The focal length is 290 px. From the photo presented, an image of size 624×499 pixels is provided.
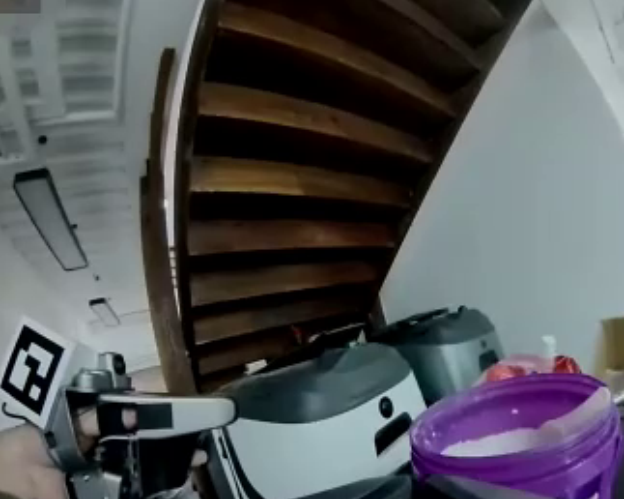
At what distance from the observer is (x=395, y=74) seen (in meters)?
1.237

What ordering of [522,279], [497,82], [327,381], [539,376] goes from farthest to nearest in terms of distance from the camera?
[497,82] > [522,279] > [327,381] > [539,376]

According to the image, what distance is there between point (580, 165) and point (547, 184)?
0.177 m

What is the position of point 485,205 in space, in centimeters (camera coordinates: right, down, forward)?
(86.1, -26.7, 134.6)

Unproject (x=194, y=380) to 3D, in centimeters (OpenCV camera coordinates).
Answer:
(-67.5, 66.0, 152.0)

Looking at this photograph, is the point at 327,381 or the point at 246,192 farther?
the point at 246,192

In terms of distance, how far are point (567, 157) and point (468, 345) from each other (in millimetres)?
990

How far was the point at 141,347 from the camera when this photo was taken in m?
4.631

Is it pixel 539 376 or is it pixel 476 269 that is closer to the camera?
pixel 539 376

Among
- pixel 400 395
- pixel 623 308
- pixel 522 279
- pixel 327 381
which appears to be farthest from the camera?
pixel 522 279

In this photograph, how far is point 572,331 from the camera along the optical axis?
0.932 metres

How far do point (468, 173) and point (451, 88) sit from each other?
0.471 metres

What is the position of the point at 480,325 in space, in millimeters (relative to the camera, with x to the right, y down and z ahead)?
(705, 304, 1065)

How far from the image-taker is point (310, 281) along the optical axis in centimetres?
174.2

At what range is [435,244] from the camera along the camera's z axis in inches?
63.31

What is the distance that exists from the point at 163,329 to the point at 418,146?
1.653 metres

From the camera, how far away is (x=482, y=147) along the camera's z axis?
1367mm

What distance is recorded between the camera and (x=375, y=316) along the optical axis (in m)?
2.094

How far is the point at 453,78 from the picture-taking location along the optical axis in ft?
4.436

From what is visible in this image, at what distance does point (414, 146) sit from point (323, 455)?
148.3 cm

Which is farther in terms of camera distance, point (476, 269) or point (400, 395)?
point (476, 269)

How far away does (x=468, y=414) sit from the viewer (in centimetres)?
22.8

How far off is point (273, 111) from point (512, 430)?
1233mm
